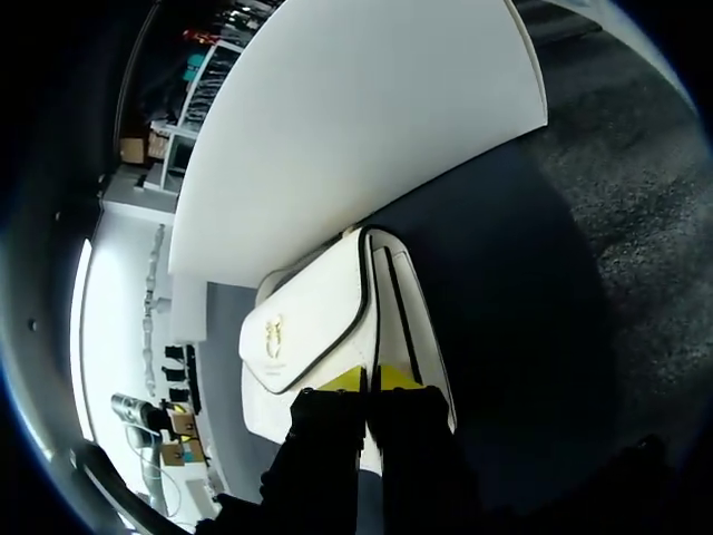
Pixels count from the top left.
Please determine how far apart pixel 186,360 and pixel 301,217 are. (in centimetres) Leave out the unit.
223.1
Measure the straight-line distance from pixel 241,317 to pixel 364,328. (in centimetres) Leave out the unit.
36.7
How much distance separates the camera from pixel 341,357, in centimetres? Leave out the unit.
12.0
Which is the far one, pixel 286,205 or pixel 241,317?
pixel 241,317
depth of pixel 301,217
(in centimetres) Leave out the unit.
18.4
